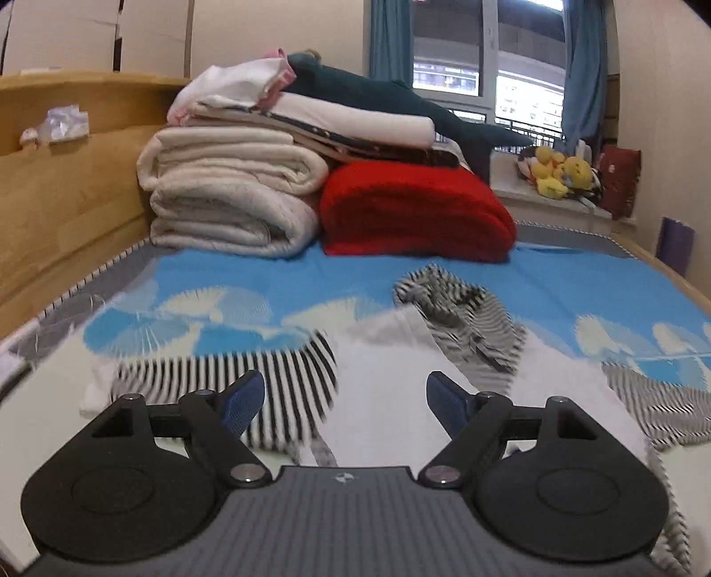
<question>From the viewpoint of this shot, is the red blanket near (413,213) under 42 cm away?</question>
<answer>no</answer>
<question>Estimate the real-world distance between the spot at pixel (369,129) and the red blanket near (413,213). (Unit: cm) Reply in plain English.</question>
<answer>The straight-line distance between the spot at pixel (369,129) and the red blanket near (413,213) is 27.6 cm.</answer>
<question>What distance separates the spot at pixel (244,105) from the camera in cm? Reply in plain English.</question>
<answer>The spot at pixel (244,105) has a depth from the camera of 80.1 cm.</answer>
